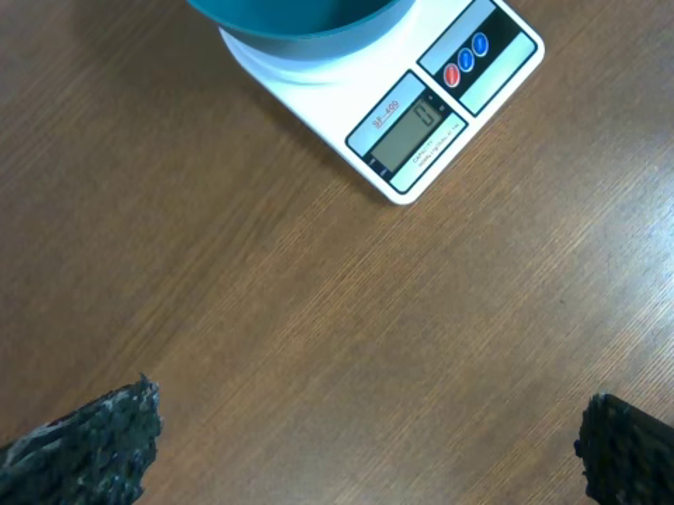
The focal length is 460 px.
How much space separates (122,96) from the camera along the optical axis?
1.167 ft

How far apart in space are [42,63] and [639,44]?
44.5cm

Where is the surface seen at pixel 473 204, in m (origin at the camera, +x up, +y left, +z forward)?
(0.034, -0.097, 0.316)

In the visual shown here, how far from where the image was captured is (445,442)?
0.309 metres

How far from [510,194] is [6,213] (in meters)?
0.373

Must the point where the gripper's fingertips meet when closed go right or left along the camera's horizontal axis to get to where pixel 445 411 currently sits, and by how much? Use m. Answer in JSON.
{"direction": "right", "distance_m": 0.068}

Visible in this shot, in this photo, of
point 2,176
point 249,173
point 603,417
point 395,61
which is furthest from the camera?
point 2,176

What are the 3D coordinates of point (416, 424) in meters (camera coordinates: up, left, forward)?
(-0.120, -0.056, 0.313)

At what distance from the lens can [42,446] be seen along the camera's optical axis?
7.0cm

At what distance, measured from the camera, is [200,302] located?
33.8 centimetres

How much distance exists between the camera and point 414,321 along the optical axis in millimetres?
317

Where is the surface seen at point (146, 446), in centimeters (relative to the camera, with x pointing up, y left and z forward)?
(-4.0, 3.8, 9.6)

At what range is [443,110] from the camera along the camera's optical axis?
0.305m

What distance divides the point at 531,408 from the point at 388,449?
10.3cm

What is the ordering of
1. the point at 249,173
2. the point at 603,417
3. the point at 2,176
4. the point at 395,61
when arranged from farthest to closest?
1. the point at 2,176
2. the point at 249,173
3. the point at 395,61
4. the point at 603,417

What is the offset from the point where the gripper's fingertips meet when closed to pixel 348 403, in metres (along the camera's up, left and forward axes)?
(-0.072, -0.001, 0.225)

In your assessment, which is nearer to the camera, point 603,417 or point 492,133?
point 603,417

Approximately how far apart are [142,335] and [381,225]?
0.190 meters

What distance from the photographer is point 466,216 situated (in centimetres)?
31.6

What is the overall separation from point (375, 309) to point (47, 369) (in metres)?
0.244

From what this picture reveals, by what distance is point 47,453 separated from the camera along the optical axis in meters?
0.069

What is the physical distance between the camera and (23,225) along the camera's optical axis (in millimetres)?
360

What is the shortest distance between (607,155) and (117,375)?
38.5cm

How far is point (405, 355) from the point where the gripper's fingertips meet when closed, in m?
0.229

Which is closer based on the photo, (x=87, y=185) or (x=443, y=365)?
(x=443, y=365)

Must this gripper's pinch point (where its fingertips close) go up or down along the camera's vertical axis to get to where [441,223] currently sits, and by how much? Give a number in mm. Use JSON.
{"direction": "up", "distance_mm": 54}

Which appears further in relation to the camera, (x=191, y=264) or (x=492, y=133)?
(x=191, y=264)
